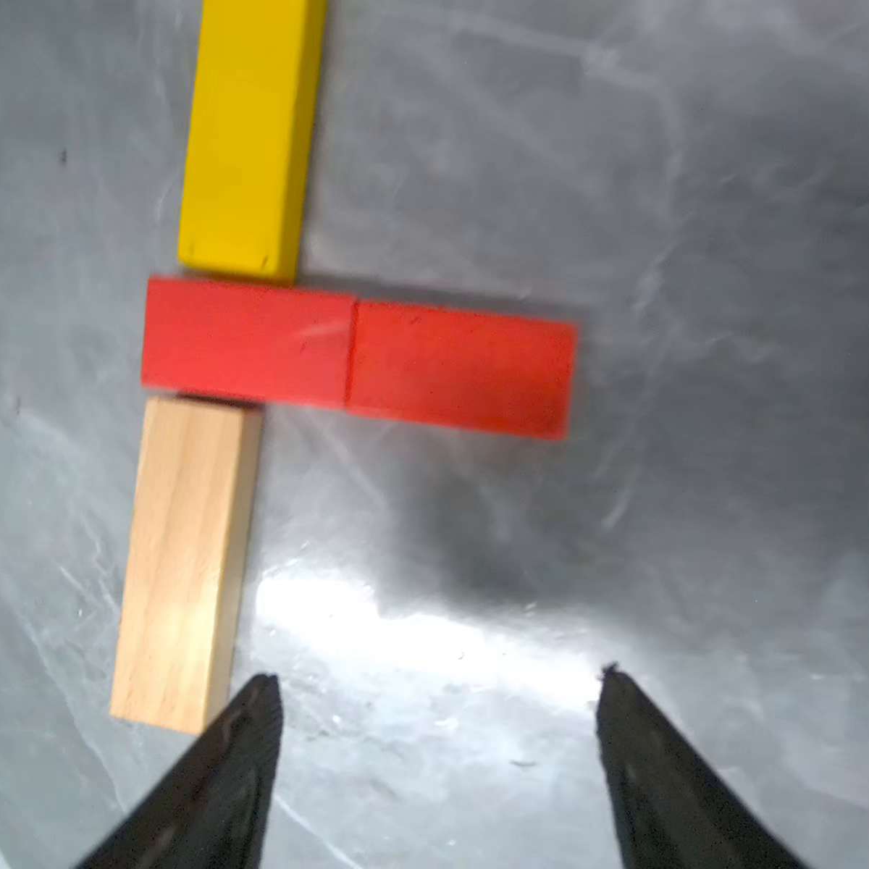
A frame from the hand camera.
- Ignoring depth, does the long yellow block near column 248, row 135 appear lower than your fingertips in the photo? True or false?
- False.
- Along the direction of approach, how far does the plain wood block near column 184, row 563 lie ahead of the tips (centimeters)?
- About 4.6cm along the axis.
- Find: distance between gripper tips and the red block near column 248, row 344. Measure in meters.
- 0.096m, roughly.
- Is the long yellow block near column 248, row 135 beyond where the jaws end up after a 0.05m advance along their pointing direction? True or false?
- true
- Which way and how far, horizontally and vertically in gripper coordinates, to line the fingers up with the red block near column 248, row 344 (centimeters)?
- It's 4.9cm left and 4.6cm up in the gripper's frame.
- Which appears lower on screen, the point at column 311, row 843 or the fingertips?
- The point at column 311, row 843 is lower in the shot.
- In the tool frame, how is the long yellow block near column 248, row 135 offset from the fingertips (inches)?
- You'd move 1.9in left, 3.7in up and 3.6in forward.
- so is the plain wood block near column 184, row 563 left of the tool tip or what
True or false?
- true
